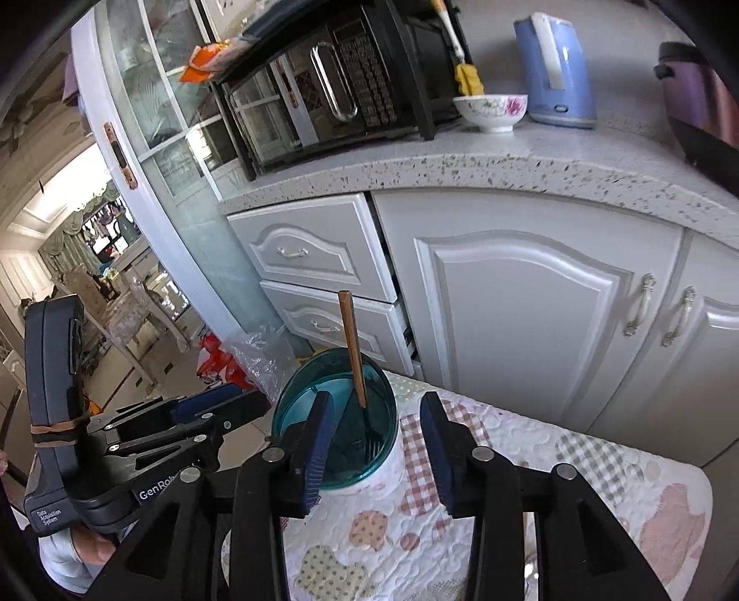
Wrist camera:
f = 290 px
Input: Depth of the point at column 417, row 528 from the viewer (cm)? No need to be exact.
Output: 25 centimeters.
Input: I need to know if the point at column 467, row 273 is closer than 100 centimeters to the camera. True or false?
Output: True.
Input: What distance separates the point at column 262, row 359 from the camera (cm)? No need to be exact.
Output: 68 centimeters.
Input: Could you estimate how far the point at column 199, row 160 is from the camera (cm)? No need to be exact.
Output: 57 centimeters.
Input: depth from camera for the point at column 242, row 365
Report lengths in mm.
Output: 688 millimeters.
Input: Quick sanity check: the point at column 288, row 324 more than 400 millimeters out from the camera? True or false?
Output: True.
